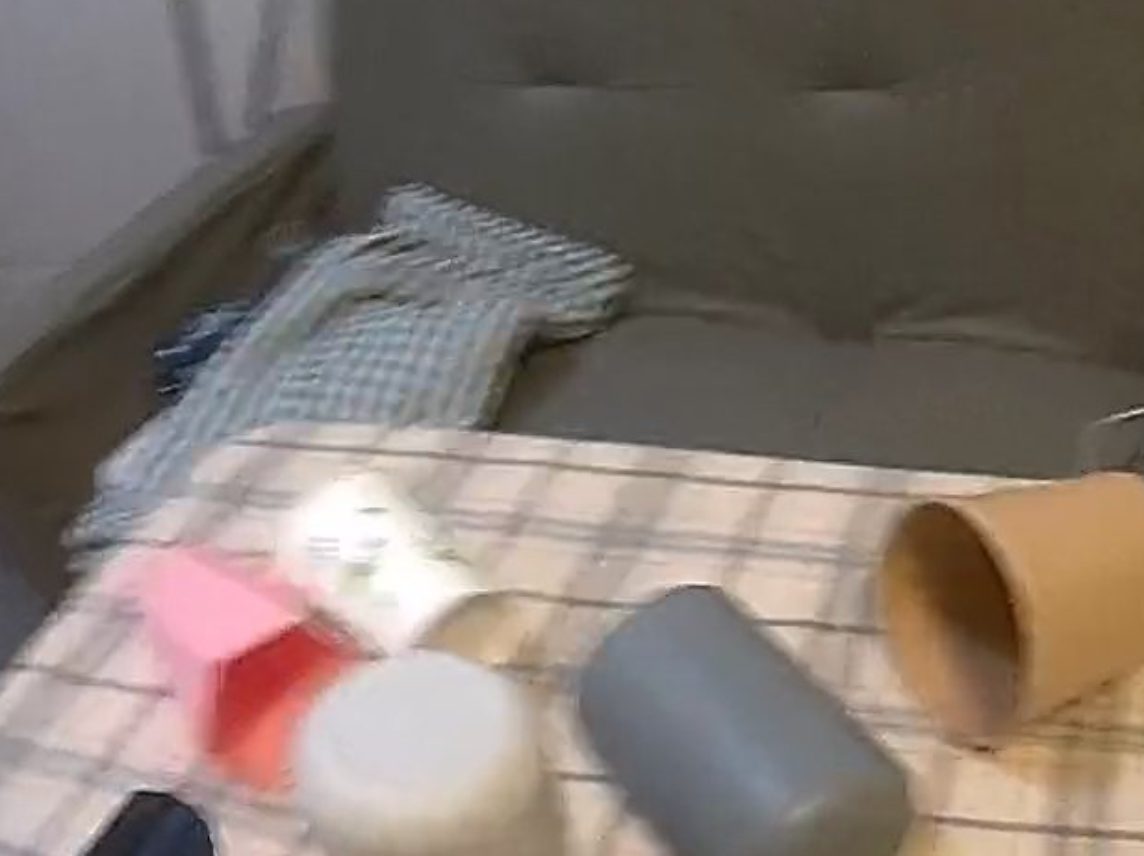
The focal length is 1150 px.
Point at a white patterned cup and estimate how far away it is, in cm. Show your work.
Position in the image: (382, 558)
Edge pixels: (349, 633), (444, 539)
Apparent size = √((444 - 349)² + (633 - 539)²) = 134 px
Physical size ≈ 4.9 cm
Depth = focal length × physical size / apparent size = 1150 × 4.9 / 134 = 42.1 cm
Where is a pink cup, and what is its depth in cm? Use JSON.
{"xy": [234, 653], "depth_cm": 36.1}
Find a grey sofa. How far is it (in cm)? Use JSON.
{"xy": [883, 67], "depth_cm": 97.1}
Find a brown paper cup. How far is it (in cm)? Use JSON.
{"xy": [1041, 597], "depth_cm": 34.8}
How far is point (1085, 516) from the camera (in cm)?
37.6
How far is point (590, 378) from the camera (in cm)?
102.2
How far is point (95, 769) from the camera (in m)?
0.393
